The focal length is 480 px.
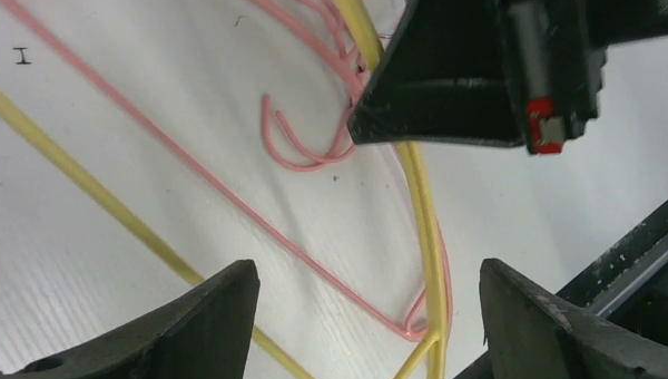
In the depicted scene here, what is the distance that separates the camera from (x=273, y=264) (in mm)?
323

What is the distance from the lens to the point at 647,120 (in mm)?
469

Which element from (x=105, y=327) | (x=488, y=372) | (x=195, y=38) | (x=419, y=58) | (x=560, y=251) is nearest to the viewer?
(x=419, y=58)

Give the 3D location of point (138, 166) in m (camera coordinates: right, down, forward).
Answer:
(-0.116, -0.013, 0.298)

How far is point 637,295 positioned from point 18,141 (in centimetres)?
51.5

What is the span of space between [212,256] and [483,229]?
0.215m

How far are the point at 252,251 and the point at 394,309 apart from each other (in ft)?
0.379

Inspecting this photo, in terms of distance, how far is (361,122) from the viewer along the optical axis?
0.205 m

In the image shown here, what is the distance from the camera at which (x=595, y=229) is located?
43.5cm

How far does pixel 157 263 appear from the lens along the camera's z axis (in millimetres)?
298

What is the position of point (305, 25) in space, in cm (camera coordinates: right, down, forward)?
(-1.9, -11.4, 34.1)

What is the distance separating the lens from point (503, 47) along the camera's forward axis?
13.9 cm

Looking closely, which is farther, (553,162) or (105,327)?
(553,162)

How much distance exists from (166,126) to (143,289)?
0.099m

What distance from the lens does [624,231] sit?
44.9 centimetres

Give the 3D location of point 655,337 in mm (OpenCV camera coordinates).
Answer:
(292, 134, 407)

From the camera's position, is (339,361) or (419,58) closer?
(419,58)

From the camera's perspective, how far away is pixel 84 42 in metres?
0.292

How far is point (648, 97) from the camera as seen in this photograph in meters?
0.472

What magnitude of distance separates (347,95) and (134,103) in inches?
5.50

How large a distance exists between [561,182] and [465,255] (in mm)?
125

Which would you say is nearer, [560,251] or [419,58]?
[419,58]

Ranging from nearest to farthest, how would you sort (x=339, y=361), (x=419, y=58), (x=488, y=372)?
(x=419, y=58) < (x=339, y=361) < (x=488, y=372)
